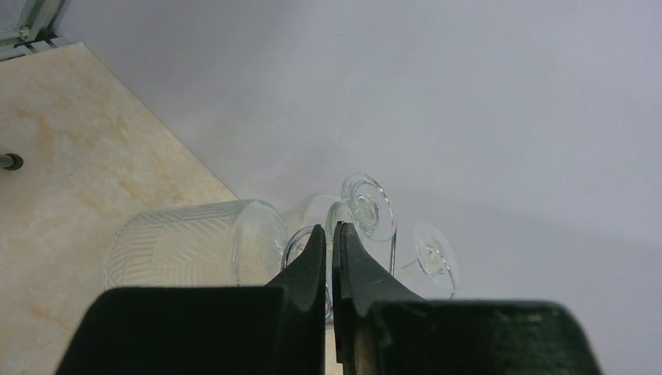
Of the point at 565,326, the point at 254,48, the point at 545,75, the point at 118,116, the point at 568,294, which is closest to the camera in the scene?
the point at 565,326

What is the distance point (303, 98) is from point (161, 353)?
1.587ft

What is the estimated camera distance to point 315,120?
50.7 centimetres

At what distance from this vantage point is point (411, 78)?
446mm

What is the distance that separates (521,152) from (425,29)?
0.220 metres

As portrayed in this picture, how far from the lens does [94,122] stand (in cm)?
46.7

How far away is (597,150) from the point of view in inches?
17.73

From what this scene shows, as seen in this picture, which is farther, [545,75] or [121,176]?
[121,176]

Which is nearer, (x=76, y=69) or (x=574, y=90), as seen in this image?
(x=574, y=90)

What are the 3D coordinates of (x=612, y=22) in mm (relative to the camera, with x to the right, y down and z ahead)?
(306, -183, 370)

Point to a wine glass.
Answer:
(195,244)

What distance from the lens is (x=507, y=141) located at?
46.8cm

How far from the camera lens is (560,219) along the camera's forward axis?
0.518m

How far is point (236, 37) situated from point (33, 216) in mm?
321

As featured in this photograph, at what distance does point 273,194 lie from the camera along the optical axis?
60.1 centimetres

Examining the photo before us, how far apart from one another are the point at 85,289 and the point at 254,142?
0.296 m

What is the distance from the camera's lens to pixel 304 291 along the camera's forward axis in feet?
0.253

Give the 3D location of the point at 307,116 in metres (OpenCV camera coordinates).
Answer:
(-0.044, -0.107, 0.505)
